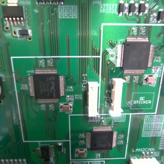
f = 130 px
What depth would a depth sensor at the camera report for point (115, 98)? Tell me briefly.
Point (115, 98) sits about 2.0 inches away.
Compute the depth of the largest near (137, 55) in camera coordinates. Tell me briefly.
Around 2.0 inches.
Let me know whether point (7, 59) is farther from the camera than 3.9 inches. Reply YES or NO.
NO
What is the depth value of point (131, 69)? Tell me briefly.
2.0 inches.
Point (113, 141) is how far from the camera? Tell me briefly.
2.3 inches or so.
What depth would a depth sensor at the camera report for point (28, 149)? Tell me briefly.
About 2.3 inches from the camera.
